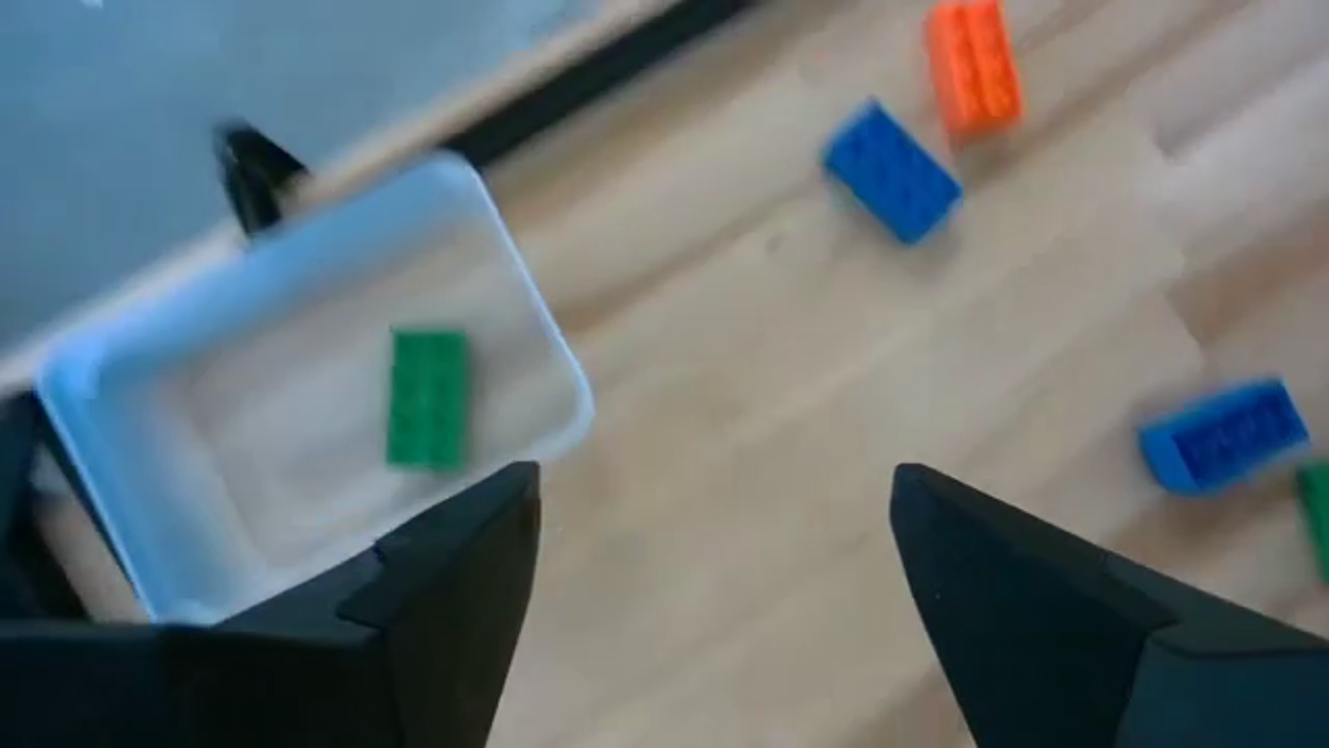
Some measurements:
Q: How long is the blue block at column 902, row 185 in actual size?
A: 6.4 cm.
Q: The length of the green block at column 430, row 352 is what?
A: 6.2 cm.
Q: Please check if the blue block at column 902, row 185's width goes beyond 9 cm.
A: No.
